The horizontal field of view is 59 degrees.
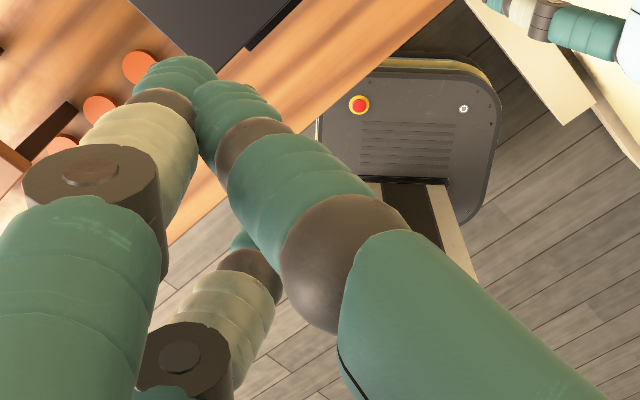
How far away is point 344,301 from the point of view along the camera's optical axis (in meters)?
0.064

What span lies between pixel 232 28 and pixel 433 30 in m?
1.140

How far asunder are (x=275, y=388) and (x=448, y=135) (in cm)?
132.2

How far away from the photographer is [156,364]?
0.316 ft

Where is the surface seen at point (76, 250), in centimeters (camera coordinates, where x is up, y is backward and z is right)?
(-0.6, -6.3, -2.7)

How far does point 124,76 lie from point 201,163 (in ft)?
0.466

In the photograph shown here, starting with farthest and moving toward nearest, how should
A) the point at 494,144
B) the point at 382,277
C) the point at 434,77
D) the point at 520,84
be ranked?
the point at 520,84
the point at 494,144
the point at 434,77
the point at 382,277

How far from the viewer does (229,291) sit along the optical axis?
113mm

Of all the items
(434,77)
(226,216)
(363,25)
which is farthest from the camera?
(226,216)

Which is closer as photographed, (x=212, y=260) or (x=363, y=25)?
(x=363, y=25)

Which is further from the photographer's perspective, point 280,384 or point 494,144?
point 280,384

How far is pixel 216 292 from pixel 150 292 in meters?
0.043

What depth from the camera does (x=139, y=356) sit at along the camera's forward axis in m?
0.062

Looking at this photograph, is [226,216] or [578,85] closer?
[578,85]

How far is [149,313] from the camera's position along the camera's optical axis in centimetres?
6.9

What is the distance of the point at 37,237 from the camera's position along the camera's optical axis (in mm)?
64

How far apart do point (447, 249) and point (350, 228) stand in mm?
1125

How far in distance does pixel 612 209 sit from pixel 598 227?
72 millimetres

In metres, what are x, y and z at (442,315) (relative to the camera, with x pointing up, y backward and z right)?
(-0.012, -0.057, 0.012)

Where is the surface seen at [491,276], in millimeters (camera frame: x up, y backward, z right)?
(-256, -1877, 574)

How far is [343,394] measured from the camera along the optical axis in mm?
2201

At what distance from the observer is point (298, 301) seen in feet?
0.237

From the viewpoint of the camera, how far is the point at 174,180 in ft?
0.289
